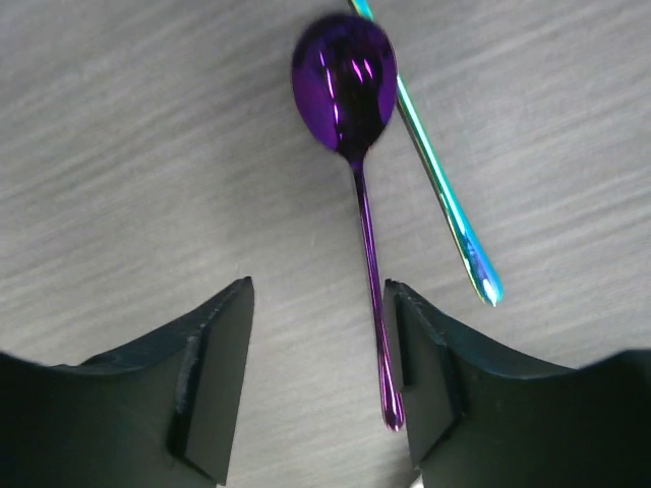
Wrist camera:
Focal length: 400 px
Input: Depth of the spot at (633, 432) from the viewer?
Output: 3.6 cm
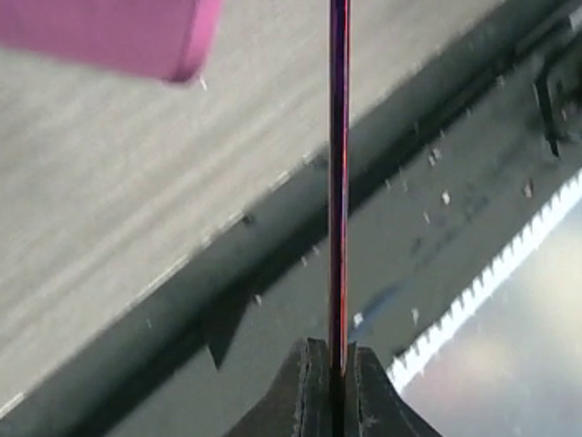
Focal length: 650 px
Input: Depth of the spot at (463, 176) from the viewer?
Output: 37.5 cm
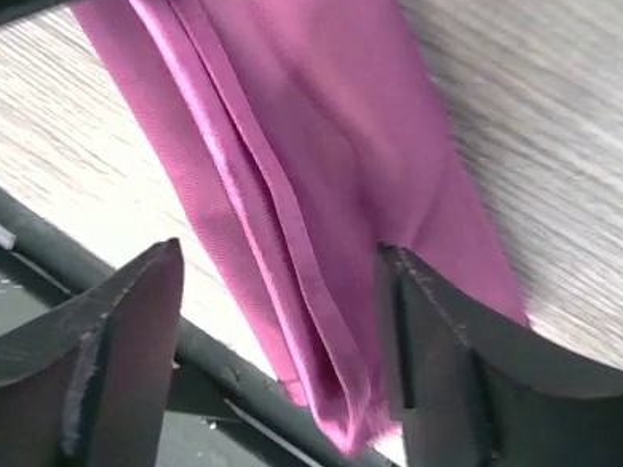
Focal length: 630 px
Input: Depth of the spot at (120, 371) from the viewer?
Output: 10.1 cm
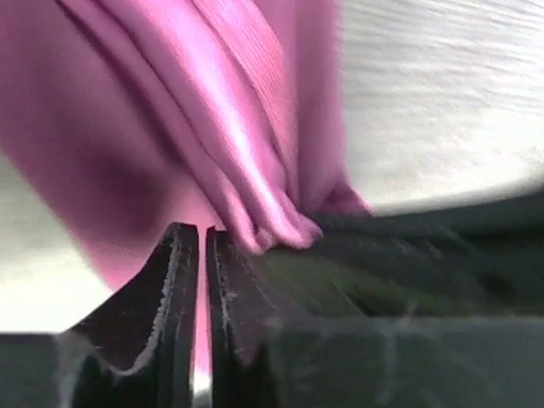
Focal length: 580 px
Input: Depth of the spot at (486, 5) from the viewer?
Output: 22.7 cm
